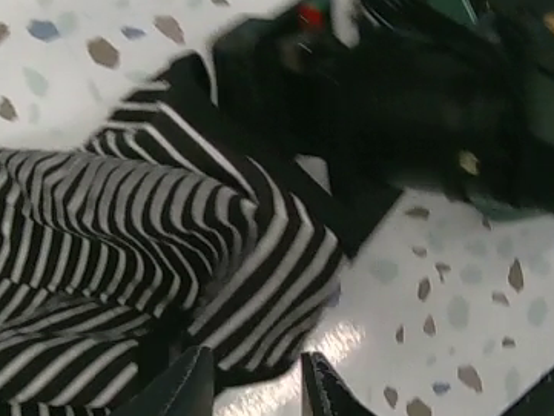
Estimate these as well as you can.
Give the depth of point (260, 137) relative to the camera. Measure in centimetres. Approx. 21.0 cm
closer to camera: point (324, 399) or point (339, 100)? Point (324, 399)
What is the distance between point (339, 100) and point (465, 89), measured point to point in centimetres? Approx. 4.0 cm
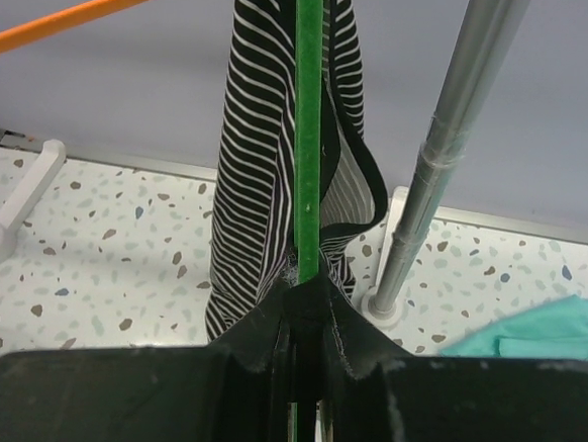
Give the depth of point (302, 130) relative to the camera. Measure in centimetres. Approx. 9.9 cm
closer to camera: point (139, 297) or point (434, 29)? Point (434, 29)
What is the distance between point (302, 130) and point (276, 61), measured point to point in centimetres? Approx. 14.7 cm
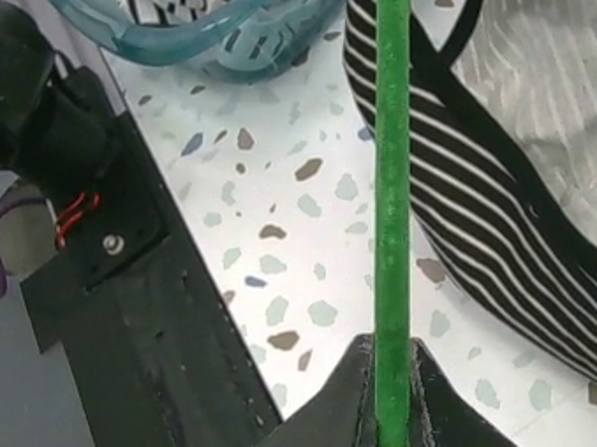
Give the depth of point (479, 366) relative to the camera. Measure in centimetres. Approx. 34.4 cm
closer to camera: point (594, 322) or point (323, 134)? Point (594, 322)
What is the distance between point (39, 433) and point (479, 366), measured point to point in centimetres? Approx. 28.8 cm
